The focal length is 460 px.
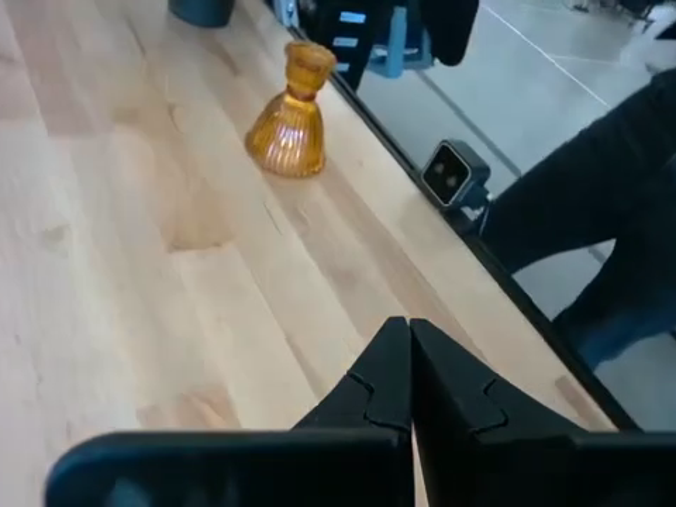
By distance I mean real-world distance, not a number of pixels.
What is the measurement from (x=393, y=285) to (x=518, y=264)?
1.977 ft

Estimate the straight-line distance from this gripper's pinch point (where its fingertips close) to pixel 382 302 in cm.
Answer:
21.6

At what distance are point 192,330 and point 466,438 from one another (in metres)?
0.230

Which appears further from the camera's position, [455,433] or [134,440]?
[455,433]

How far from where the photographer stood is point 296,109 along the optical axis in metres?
0.365

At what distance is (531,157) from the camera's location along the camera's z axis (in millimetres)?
2069

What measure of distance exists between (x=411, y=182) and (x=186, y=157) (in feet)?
0.660

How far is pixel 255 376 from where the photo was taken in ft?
0.849

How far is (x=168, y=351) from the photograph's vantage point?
0.833ft

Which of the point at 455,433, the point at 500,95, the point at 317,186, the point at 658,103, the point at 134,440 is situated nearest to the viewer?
the point at 134,440

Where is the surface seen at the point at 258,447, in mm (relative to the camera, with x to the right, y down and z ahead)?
(-6, 15, 36)

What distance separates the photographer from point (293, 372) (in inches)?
10.53

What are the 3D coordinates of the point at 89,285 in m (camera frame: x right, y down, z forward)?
(-0.141, 0.018, 0.267)

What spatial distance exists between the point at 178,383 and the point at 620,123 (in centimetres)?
69.9

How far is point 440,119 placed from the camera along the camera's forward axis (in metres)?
2.039

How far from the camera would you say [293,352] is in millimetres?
276

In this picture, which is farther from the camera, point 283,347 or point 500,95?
point 500,95

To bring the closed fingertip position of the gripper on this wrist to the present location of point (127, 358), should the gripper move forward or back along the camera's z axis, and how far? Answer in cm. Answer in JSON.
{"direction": "forward", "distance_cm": 13.6}

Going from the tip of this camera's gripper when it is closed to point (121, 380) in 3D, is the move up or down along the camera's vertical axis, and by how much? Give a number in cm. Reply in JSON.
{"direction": "down", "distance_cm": 4.4}

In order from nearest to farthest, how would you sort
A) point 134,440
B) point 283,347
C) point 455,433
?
point 134,440 → point 455,433 → point 283,347

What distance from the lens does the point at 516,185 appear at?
82.8cm

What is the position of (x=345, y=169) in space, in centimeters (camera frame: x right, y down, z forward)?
(0.8, -7.6, 41.6)

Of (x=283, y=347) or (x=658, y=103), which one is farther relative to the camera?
(x=658, y=103)

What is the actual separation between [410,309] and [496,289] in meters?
0.089

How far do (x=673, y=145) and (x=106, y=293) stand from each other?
2.179ft

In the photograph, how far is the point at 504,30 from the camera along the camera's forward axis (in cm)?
322.6

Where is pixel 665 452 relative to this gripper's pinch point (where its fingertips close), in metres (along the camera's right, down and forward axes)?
(0.008, -0.005, -0.075)
